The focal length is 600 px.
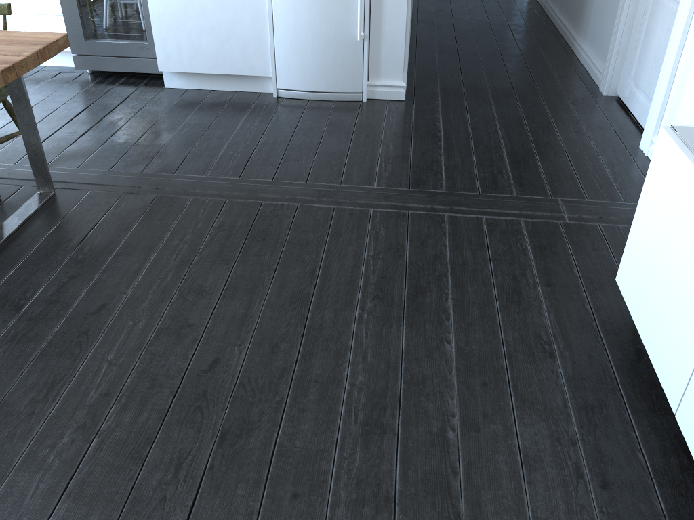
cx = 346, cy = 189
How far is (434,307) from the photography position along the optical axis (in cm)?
221

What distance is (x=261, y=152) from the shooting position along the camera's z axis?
3306 mm

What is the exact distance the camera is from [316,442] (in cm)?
171

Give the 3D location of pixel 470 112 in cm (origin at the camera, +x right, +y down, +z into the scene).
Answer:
(79, -49, 381)

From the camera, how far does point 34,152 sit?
9.13ft

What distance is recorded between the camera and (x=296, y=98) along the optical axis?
3.99 metres

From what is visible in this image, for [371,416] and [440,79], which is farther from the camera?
[440,79]

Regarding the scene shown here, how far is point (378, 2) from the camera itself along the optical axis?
12.1 feet

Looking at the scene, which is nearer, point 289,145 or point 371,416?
point 371,416

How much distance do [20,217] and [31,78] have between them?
2004 millimetres

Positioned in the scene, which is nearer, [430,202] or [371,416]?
[371,416]

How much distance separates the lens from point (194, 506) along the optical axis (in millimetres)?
1545

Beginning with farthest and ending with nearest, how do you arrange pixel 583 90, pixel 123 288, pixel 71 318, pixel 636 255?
pixel 583 90 → pixel 123 288 → pixel 71 318 → pixel 636 255

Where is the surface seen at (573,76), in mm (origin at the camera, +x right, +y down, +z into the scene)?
(1669, -828, 4407)

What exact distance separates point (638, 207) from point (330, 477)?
51.5 inches

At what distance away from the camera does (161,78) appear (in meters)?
4.32

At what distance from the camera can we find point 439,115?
3.77 meters

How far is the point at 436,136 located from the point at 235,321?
1821 millimetres

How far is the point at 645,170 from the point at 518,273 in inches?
49.1

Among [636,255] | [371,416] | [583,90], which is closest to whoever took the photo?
[371,416]

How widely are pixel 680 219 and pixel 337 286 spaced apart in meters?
1.20

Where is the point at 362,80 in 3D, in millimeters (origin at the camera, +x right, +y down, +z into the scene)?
(99, -709, 3890)

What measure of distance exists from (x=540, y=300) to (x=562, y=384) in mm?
407
